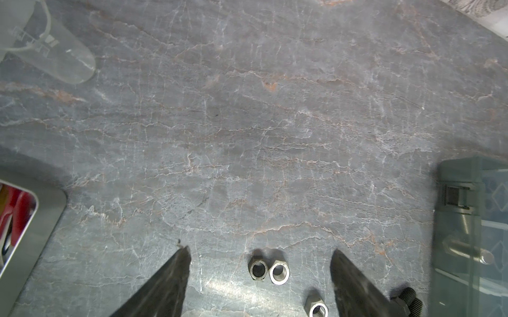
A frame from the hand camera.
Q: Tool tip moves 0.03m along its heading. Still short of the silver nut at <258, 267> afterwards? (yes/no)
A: Yes
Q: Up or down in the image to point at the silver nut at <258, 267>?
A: Down
